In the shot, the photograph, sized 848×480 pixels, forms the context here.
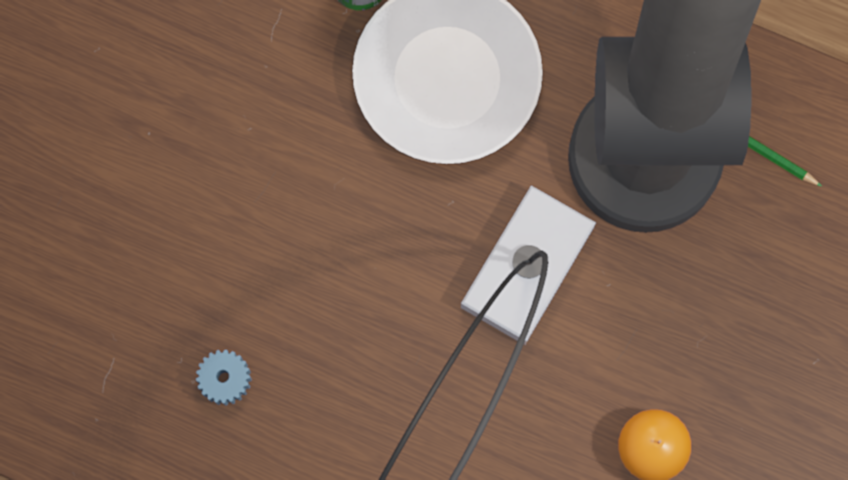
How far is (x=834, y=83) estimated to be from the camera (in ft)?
5.896

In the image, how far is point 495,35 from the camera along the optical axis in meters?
1.797

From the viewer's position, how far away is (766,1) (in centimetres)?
270.7

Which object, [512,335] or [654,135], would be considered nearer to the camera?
[654,135]

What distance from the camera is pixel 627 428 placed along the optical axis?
1.692 meters

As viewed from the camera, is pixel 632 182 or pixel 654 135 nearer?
pixel 654 135

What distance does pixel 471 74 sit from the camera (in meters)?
1.795

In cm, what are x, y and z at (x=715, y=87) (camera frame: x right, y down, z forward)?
(22.0, -11.5, 147.0)

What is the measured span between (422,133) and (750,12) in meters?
0.481

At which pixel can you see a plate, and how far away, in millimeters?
(447, 76), 1794 millimeters

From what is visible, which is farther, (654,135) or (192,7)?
(192,7)

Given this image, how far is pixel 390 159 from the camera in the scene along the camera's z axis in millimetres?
1783

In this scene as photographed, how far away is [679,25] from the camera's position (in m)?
1.371

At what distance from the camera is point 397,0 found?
1.789 meters

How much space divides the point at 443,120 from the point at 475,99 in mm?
36

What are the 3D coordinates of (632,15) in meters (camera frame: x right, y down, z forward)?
(0.194, -0.209, 1.810)

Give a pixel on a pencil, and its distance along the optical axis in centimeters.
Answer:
(781, 161), 177.3 centimeters

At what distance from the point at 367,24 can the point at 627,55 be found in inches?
12.62

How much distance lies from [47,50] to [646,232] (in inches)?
22.73
